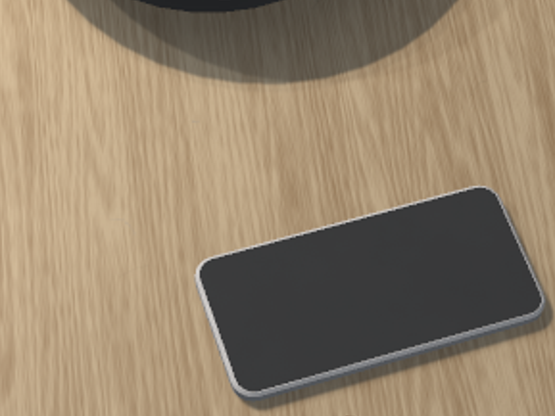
Measured from the camera, the phone at pixel 367,292 is 82.4 centimetres away.
Relative to the camera, the point at 534,277 sits at a depth of 83.3 centimetres.
Taking depth into account, the phone at pixel 367,292 and the point at 300,307 are 3.3 centimetres apart.
The photo places the point at 467,223 at a depth of 84.5 centimetres.
The point at 394,288 has a depth from the camera of 82.5 centimetres.
